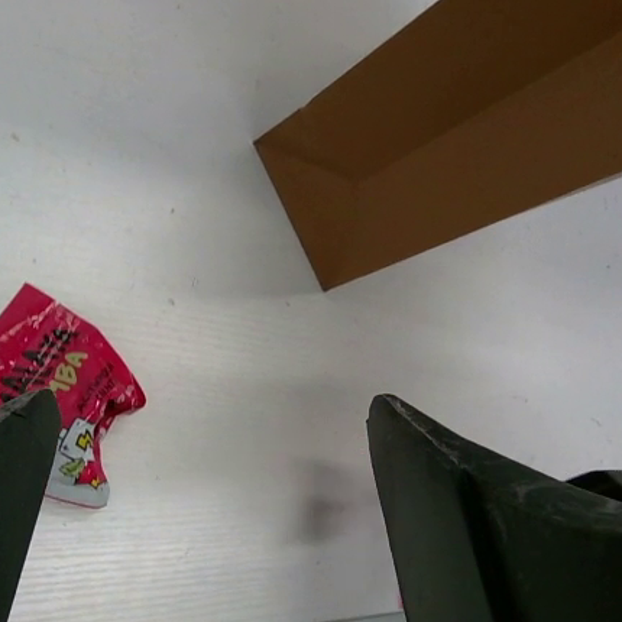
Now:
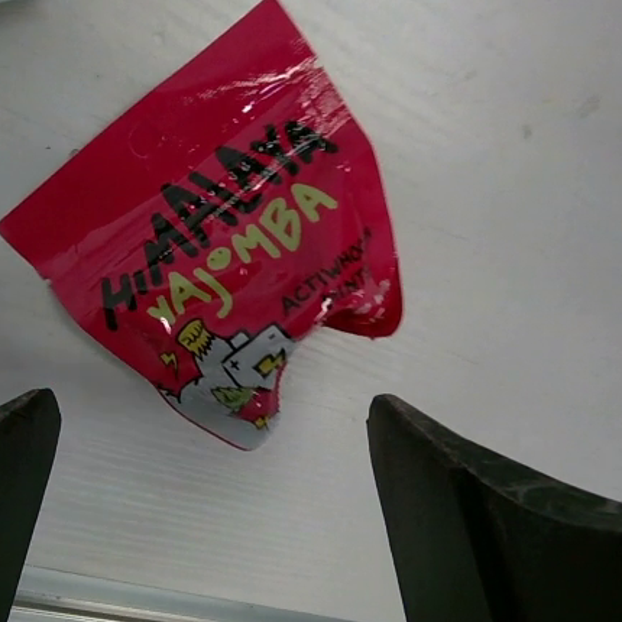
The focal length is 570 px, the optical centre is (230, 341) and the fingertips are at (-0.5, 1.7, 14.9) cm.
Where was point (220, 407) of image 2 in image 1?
[67, 478]
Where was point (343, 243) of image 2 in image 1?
[97, 370]
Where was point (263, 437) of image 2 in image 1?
[105, 495]
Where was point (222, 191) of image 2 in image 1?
[31, 371]
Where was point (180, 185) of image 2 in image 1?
[9, 375]
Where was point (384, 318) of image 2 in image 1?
[137, 404]
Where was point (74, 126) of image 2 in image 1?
out of view
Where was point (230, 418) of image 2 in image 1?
[77, 485]
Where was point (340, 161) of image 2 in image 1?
[83, 337]
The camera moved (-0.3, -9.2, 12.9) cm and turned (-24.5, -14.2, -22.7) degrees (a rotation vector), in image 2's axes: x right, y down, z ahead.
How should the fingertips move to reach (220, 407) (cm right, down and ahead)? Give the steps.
Match in image 1: (67, 478)
Lens distortion: small
Corrected for the turn = (67, 478) rotated by (24.5, 14.2, 22.7) degrees = (220, 191)
Disparity in y = 191 - 407 = -216 px
Pixels from centre = 191 - 341 = -150 px
Depth = (focal length * move down - pixels from centre * move ahead) / disparity = (570 * (-9.2) - (-150) * 12.9) / (-216) = (-5244 - (-1935)) / (-216) = -3309 / (-216) = 15.3 cm
Right of the camera = (x - centre x) * depth / focal length = (220 - 230) * 15.3 / 570 = -0.3 cm
Down from the camera = (y - centre y) * depth / focal length = (407 - 341) * 15.3 / 570 = 1.8 cm
From the fingertips = (right, down, depth) - fingertips = (-0.3, 1.8, 15.3) - (-0.5, 1.7, 14.9) = (0.2, 0.1, 0.4) cm
Between the fingers? yes
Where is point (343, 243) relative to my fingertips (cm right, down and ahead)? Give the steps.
Match in image 1: (97, 370)
Lens distortion: small
Corrected for the turn = (97, 370) rotated by (24.5, 14.2, 22.7) degrees = (284, 94)
Disparity in y = 94 - 243 = -149 px
Pixels from centre = 94 - 341 = -247 px
Depth = (focal length * move down - pixels from centre * move ahead) / disparity = (570 * (-9.2) - (-247) * 12.9) / (-149) = (-5244 - (-3186.3)) / (-149) = -2057.7 / (-149) = 13.8 cm
Right of the camera = (x - centre x) * depth / focal length = (343 - 230) * 13.8 / 570 = 2.7 cm
Down from the camera = (y - centre y) * depth / focal length = (243 - 341) * 13.8 / 570 = -2.4 cm
From the fingertips = (right, down, depth) - fingertips = (2.7, -2.4, 13.8) - (-0.5, 1.7, 14.9) = (3.2, -4.1, -1.1) cm
Between the fingers? no
